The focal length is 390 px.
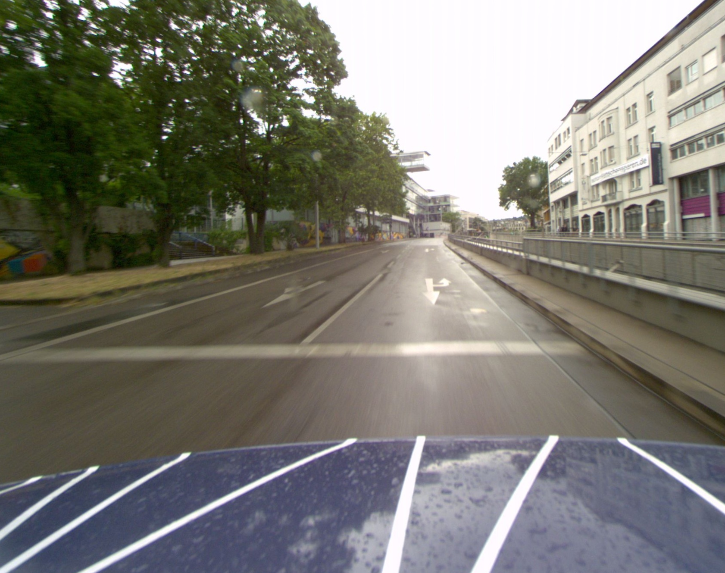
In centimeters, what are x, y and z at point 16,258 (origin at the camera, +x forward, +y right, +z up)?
(2018, -1511, 145)

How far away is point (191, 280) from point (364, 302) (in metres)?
7.83

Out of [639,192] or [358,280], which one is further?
[639,192]

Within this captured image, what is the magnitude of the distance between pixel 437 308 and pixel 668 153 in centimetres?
3637

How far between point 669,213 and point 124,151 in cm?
4008

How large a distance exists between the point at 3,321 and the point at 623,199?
157 ft

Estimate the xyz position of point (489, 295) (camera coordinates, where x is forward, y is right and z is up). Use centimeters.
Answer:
(1028, 349, -24)

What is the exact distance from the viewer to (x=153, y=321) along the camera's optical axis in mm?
8850

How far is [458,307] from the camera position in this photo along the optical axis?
8711mm

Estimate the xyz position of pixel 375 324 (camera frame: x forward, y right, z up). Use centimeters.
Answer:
(745, 32, -68)

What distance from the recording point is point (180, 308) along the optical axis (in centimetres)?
1046

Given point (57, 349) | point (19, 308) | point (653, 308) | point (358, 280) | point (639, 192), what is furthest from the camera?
point (639, 192)

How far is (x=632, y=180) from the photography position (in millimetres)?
37255

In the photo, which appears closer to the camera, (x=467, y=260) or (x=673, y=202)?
(x=467, y=260)

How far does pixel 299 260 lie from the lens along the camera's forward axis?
2435 cm

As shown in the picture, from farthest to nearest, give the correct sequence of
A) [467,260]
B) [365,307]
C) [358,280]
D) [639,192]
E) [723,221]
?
[639,192] → [723,221] → [467,260] → [358,280] → [365,307]

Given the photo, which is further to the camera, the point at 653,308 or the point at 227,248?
the point at 227,248

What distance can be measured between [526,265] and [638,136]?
121 ft

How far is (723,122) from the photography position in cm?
2417

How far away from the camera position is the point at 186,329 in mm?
7993

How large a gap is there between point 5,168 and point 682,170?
42.5m

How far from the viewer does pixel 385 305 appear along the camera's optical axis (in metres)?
9.39

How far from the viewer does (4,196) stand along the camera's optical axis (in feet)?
65.4
